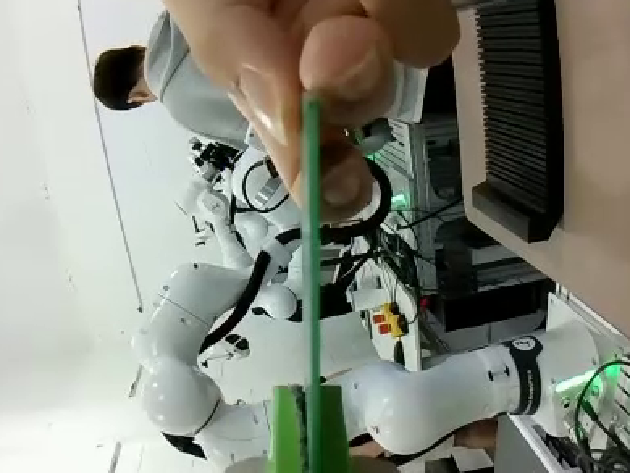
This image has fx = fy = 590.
Give me the range from the camera to the surface at (41, 44). Measure in feet. A rough figure will do.
Answer: 14
how far the surface at (41, 44) from the surface at (141, 430)
Measure in feet. A rough figure will do.
Answer: 11
How far into the scene is the surface at (126, 267), counting from the camera in feet? A rough figure will do.
Answer: 17
How distant is the surface at (83, 33) from the surface at (89, 418) in feet? A rough figure will do.
Answer: 11
For this image, determine the depth of the surface at (83, 33). Measure in feet. A rough figure will do.
Answer: 15
How far into the scene is the surface at (141, 430), counting from the camera in feet? A rough figure will do.
Answer: 14
How far is the surface at (89, 418) from where the picture was taken in feet? A rough figure will do.
Answer: 14
